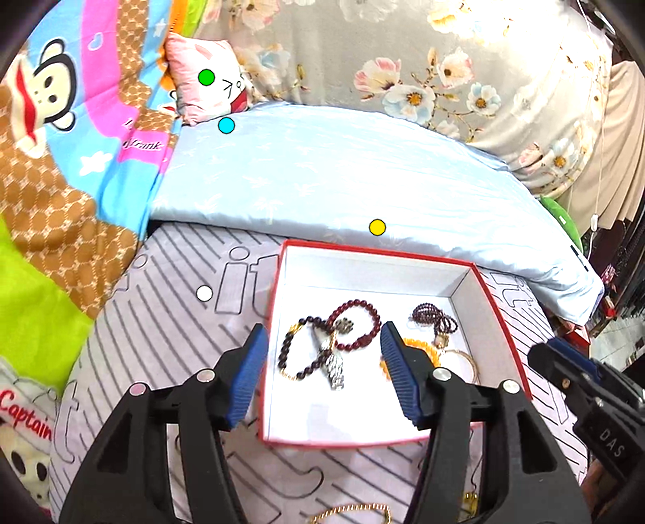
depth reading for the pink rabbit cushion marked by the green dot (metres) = 0.55
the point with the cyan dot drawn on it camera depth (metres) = 0.61
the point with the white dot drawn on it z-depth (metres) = 0.25
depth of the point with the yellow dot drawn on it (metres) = 0.33
